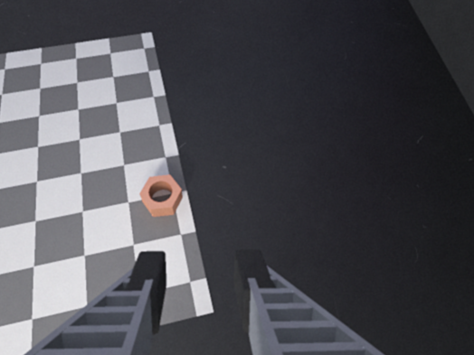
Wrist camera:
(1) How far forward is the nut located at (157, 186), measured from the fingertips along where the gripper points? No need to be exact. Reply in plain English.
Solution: I'd say 0.17 meters.
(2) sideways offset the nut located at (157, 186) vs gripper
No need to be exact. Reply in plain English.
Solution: From here, 0.04 meters to the left.
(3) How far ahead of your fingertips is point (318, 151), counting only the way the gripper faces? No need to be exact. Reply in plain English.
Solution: Close to 0.20 meters.
